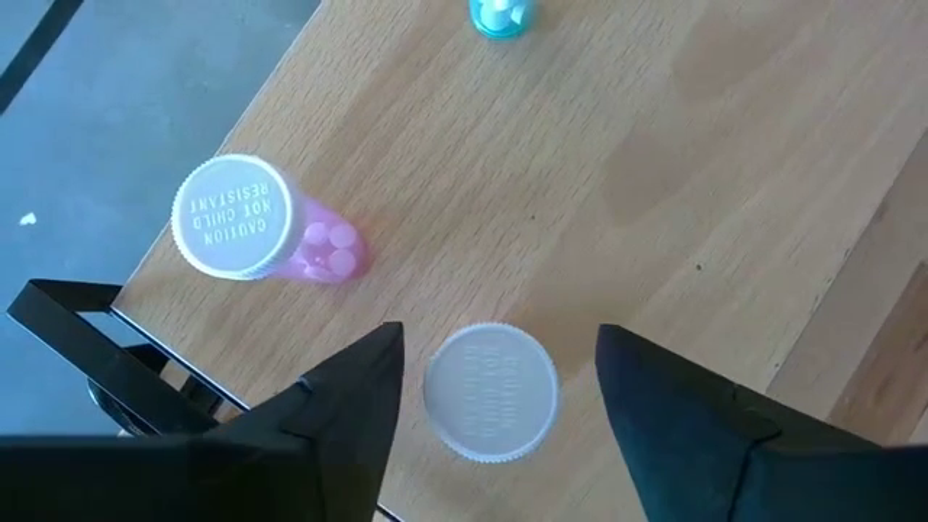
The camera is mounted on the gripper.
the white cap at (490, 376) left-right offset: left by 5 millimetres
